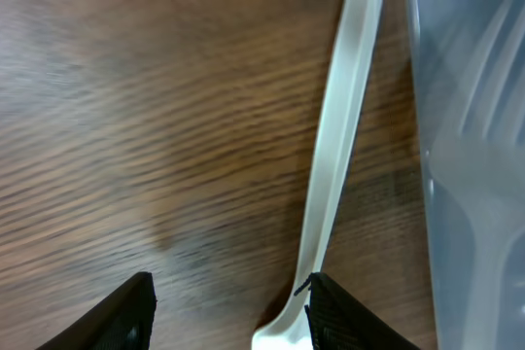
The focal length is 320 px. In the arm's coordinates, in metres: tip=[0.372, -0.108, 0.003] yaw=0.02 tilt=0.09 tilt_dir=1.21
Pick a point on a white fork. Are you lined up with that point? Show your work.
White fork: at (487, 168)
Going straight down, the gripper lands at: (227, 253)
Offset right in the picture: about 0.082 m
Offset up in the picture: about 0.033 m
Picture right, in the arm's axes = (cos(yaw), sin(yaw)) = (cos(0.02), sin(0.02)) = (1.000, 0.020)
Picture up, in the arm's axes = (-sin(yaw), cos(yaw)) = (-0.020, 1.000)
Move = offset right * picture right + offset up * picture up = 0.082 * (1.000, 0.020) + 0.033 * (-0.020, 1.000) = (0.081, 0.035) m
New position = tip + move = (0.372, -0.108) + (0.081, 0.035) = (0.453, -0.073) m
Length of the move = sqrt(0.081^2 + 0.035^2) = 0.088 m
Lined up (within 0.02 m)? 0.088 >= 0.02, so no
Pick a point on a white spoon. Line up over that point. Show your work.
White spoon: at (284, 334)
Going straight down, the gripper lands at: (227, 253)
Offset right in the picture: about 0.022 m
Offset up in the picture: about -0.034 m
Picture right, in the arm's axes = (cos(yaw), sin(yaw)) = (cos(0.02), sin(0.02)) = (1.000, 0.020)
Picture up, in the arm's axes = (-sin(yaw), cos(yaw)) = (-0.020, 1.000)
Move = offset right * picture right + offset up * picture up = 0.022 * (1.000, 0.020) + (-0.034) * (-0.020, 1.000) = (0.023, -0.034) m
New position = tip + move = (0.372, -0.108) + (0.023, -0.034) = (0.395, -0.142) m
Length of the move = sqrt(0.023^2 + (-0.034)^2) = 0.041 m
Lined up already (within 0.02 m)? 0.041 >= 0.02, so no
